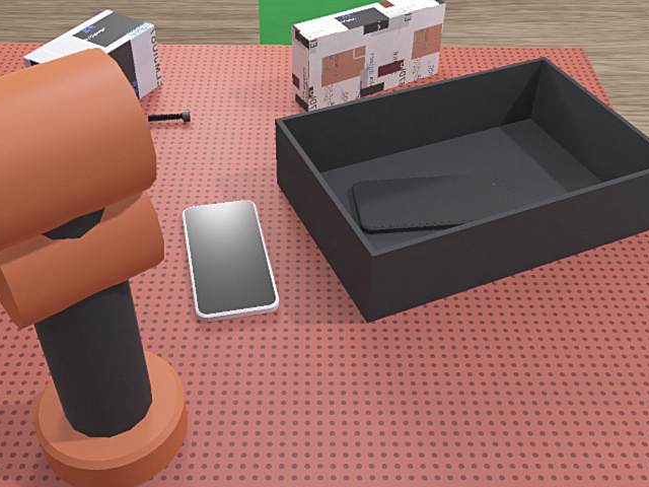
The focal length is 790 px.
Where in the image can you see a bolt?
(171,117)

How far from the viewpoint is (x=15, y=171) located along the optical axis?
0.35 m

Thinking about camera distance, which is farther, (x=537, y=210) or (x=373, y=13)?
(x=373, y=13)

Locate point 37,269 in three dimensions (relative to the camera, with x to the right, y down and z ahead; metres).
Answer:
(-0.144, 0.013, 0.396)

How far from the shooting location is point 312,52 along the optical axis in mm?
821

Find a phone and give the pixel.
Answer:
[429, 202]

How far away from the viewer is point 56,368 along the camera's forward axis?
18.90 inches

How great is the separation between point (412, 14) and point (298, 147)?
0.26 metres

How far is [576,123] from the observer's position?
31.38 inches

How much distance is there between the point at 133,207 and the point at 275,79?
533 millimetres

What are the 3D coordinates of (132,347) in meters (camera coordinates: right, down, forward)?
(-0.119, 0.064, 0.490)

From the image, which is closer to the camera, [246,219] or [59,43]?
[246,219]

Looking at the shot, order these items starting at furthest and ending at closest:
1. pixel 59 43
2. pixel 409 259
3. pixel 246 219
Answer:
pixel 59 43
pixel 246 219
pixel 409 259

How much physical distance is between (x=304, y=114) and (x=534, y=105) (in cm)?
27.2

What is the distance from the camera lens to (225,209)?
73.6 cm

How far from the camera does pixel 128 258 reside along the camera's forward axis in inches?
16.78

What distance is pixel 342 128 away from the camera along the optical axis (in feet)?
2.50

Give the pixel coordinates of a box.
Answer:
[365,51]

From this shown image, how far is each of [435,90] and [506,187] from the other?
0.12 m

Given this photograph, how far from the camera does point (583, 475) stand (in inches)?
21.52
